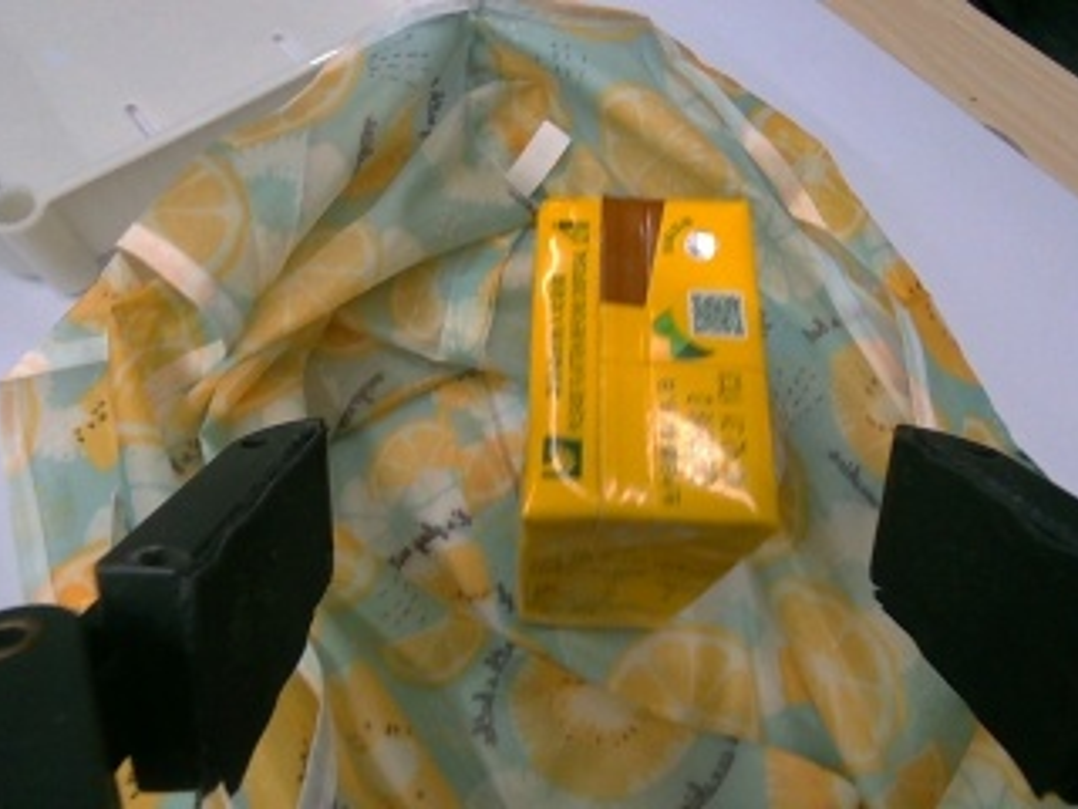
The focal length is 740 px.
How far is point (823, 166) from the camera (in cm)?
23.7
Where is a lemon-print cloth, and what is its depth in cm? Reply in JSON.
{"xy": [375, 338], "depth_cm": 22.7}
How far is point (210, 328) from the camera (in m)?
0.190
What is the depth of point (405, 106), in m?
0.201
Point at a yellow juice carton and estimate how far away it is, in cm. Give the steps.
Location: (651, 419)
Opposite edges: (530, 411), (769, 411)
Span in pixels = 769 − 530 = 239 px
Real span ≈ 3.9 cm
Distance from the camera = focal length × real span ÷ span in pixels = 740 × 3.9 ÷ 239 = 12.1 cm
